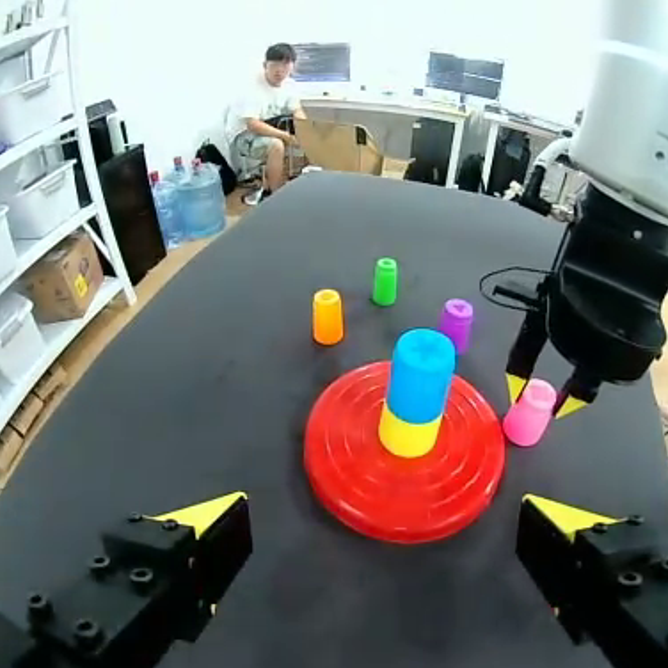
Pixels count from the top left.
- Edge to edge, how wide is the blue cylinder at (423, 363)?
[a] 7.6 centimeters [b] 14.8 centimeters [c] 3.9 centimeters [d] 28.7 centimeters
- [c] 3.9 centimeters
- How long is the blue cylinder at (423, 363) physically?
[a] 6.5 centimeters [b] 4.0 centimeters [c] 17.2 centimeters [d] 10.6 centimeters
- [a] 6.5 centimeters
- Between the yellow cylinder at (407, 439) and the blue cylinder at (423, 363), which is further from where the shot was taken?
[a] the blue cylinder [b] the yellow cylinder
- [b] the yellow cylinder
